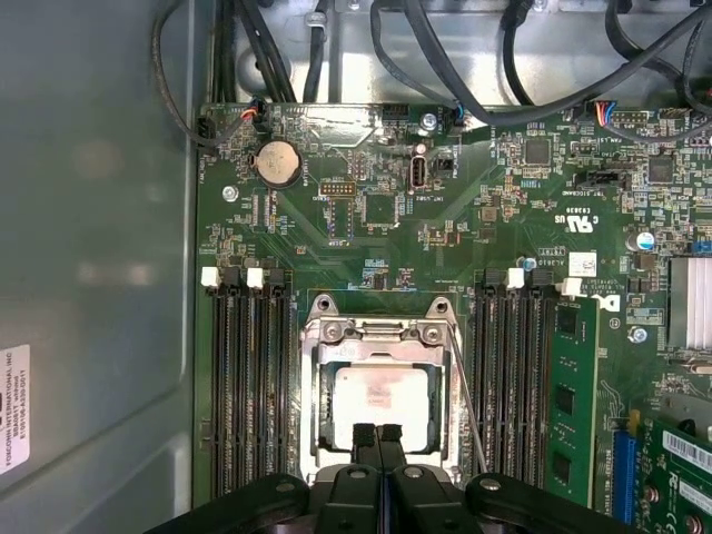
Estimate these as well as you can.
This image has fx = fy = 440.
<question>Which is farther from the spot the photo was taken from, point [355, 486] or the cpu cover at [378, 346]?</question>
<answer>The cpu cover at [378, 346].</answer>
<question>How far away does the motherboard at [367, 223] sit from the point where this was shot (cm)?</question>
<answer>21.1 centimeters.</answer>
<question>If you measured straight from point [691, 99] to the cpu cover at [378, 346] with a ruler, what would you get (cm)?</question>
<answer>18.1 centimeters.</answer>
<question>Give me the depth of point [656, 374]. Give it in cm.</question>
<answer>20.6 centimeters.</answer>
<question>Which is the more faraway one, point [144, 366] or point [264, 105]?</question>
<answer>Point [264, 105].</answer>
